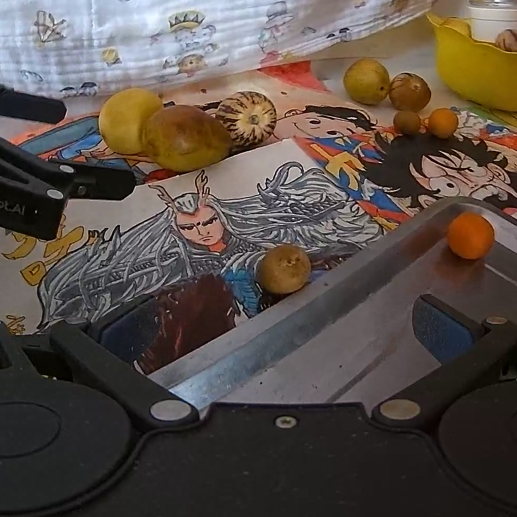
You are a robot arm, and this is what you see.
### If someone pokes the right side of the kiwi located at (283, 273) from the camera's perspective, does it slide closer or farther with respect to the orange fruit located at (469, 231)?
farther

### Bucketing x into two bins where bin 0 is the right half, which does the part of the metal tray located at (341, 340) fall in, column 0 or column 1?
column 0

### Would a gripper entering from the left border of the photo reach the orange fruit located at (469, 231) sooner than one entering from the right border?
no

